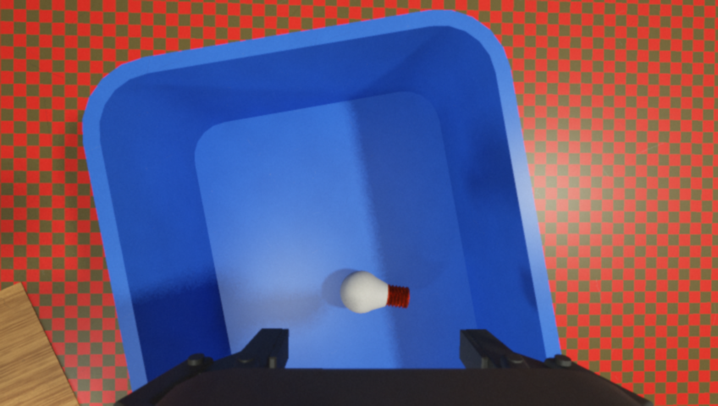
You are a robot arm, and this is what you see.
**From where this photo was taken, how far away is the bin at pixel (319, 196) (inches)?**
8.7 in

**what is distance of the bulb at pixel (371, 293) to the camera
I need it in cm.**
19.9 cm

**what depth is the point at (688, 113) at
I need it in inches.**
9.2 in

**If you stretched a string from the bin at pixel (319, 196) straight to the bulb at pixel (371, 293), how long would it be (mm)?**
71 mm

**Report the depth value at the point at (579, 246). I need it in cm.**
23.2 cm

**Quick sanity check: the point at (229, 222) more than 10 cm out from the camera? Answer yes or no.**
Yes

